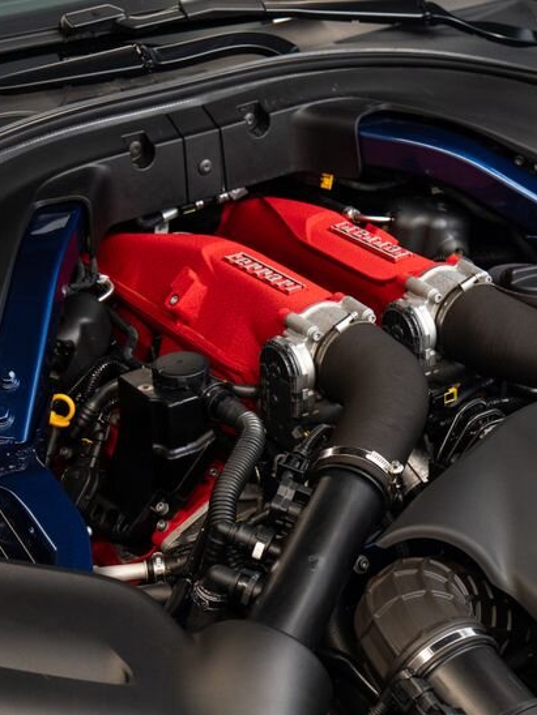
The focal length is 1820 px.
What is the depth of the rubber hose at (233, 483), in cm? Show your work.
Endpoints: (229, 391), (232, 546)
True size ≈ 14.8 cm
Size in pixels = sqrt((232 - 229)^2 + (546 - 391)^2) = 155 px
Distance = focal length * true size / size in pixels = 1820 * 14.8 / 155 = 173.8 cm
